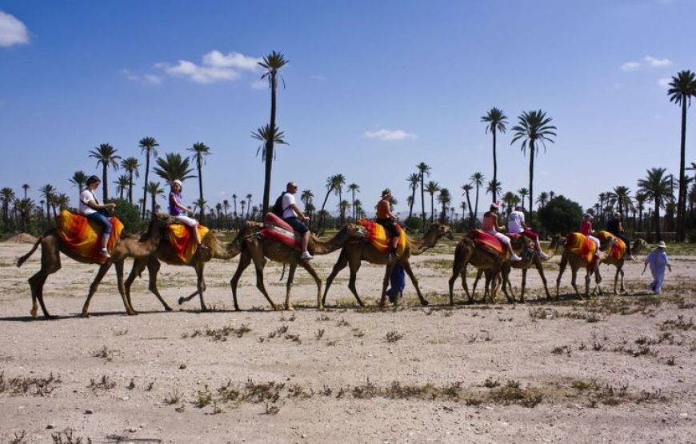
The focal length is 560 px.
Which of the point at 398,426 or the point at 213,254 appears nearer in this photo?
the point at 398,426

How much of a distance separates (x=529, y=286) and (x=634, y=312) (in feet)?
26.5

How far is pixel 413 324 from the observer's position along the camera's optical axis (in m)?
11.6

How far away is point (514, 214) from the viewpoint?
53.5 ft

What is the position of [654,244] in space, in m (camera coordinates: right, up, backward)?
(31.76, -2.32, -58.25)

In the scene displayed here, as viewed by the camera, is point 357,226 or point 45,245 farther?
point 357,226

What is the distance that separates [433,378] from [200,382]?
10.5 ft

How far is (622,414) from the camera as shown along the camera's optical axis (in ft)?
21.3

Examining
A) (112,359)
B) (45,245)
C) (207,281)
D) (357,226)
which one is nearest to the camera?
(112,359)

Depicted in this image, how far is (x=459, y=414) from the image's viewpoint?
21.2 feet

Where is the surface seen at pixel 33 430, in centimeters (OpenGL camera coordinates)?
(-331, -220, -592)

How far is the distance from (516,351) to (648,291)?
1215 centimetres

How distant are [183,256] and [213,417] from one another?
7.34 meters

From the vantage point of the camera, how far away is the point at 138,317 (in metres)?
12.4

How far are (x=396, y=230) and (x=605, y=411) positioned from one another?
8.26 m

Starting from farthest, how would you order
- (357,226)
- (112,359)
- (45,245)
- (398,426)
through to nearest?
(357,226) > (45,245) > (112,359) > (398,426)

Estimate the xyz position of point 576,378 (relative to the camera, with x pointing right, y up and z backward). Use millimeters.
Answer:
(3203, -2188, -7891)

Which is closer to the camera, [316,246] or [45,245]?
[45,245]

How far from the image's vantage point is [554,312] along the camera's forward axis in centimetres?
1323

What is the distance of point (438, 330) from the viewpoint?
1095 cm

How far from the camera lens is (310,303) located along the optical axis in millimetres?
15719

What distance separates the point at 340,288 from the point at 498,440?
1496cm

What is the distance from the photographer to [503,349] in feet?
31.0
